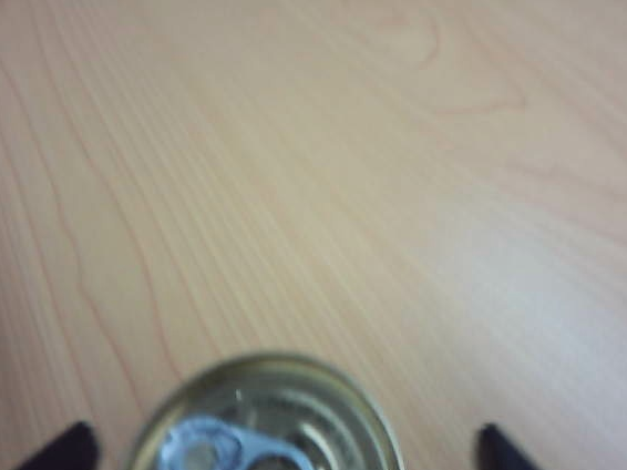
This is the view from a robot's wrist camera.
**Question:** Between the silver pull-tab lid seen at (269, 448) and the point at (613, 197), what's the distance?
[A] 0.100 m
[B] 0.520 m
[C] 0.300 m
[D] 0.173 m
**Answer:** D

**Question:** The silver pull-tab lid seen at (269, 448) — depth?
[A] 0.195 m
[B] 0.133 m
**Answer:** B

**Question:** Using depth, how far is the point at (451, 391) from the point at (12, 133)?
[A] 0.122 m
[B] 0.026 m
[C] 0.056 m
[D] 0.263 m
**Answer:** D

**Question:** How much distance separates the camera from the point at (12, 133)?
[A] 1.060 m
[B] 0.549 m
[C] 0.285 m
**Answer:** C

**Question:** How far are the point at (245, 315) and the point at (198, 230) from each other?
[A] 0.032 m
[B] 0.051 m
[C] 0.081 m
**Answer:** B

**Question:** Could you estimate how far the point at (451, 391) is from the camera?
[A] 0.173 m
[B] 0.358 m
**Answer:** A

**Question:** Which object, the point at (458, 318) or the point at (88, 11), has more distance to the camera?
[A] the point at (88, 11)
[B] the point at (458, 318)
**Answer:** A

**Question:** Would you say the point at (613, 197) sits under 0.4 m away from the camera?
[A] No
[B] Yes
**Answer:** B

